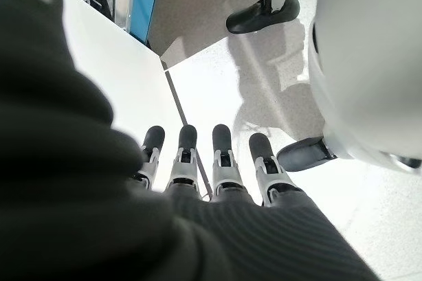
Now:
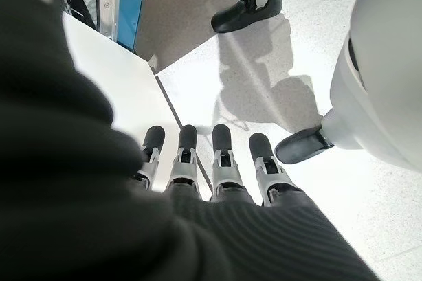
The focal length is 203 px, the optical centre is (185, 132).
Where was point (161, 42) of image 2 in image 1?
[175, 39]
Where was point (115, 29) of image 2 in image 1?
[128, 20]
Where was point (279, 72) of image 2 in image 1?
[289, 77]
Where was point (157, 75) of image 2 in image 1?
[167, 71]
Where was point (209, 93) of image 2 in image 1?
[217, 93]
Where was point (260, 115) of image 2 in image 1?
[265, 119]
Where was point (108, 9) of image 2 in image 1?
[124, 0]
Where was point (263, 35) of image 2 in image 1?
[277, 39]
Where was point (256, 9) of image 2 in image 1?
[271, 12]
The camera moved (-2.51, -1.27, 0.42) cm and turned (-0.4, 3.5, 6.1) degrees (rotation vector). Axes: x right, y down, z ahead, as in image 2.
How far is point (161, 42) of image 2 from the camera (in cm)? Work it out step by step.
Same point in image 1: (175, 39)
Lens distortion: small
Without the rotation = (175, 39) rotated by (0.4, -3.5, -6.1) degrees = (152, 39)
Parallax in x = 152 - 161 = -9 px, too small to triangulate
Depth ≈ 59.6 cm
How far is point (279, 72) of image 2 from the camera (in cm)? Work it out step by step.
Same point in image 1: (289, 77)
Lens distortion: small
Without the rotation = (289, 77) rotated by (0.4, -3.5, -6.1) degrees = (268, 67)
Parallax in x = 268 - 279 = -11 px
Pixels from centre = 268 - 185 = 83 px
Depth = (focal length * move right - pixels from centre * move ahead) / parallax = (203 * (-2.51) - 83 * 0.42) / (-11) = (-509.53 - 34.86) / (-11) = -544.39 / (-11) = 49.5 cm
